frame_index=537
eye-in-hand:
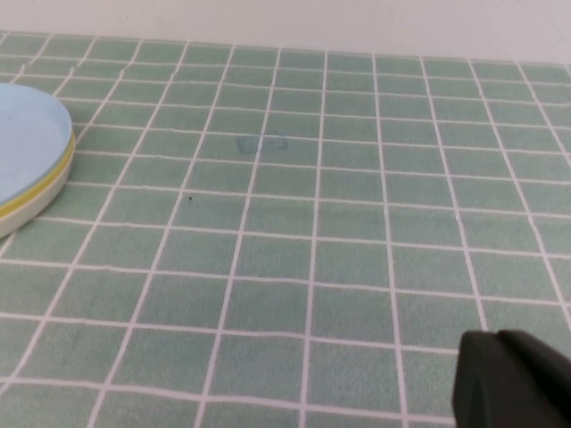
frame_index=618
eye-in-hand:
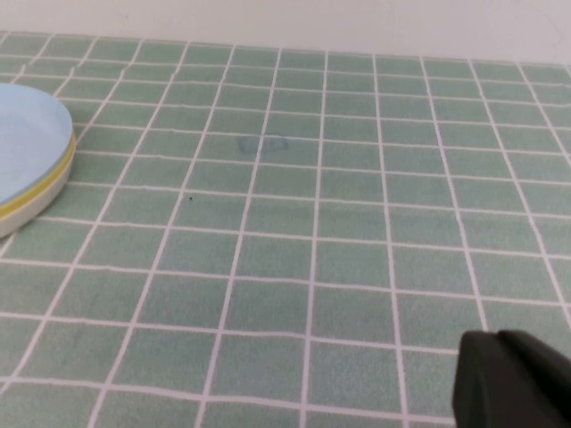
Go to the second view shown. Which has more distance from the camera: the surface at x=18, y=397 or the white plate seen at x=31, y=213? The white plate seen at x=31, y=213.
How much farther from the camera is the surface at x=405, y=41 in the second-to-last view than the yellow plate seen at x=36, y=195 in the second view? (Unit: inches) 8.4 in.
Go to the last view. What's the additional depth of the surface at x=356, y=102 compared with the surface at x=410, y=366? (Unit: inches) Around 8.2 in.
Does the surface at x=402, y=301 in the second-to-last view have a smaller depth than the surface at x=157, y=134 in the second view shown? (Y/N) Y.
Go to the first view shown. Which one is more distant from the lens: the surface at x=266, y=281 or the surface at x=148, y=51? The surface at x=148, y=51.
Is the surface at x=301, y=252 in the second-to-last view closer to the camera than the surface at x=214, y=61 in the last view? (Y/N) Y.
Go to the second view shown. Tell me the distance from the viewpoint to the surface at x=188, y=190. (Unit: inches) Around 15.3 in.
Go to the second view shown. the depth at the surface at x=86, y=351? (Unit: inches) Around 11.2 in.
